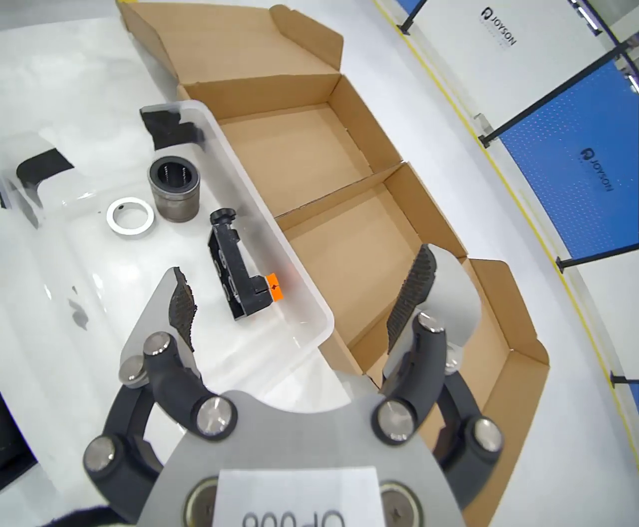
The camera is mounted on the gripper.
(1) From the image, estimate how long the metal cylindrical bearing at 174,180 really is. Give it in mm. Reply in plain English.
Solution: A ruler laid along the metal cylindrical bearing at 174,180 would read about 77 millimetres.
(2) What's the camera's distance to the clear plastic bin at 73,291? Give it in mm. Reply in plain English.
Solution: In this image, the depth of the clear plastic bin at 73,291 is roughly 245 millimetres.
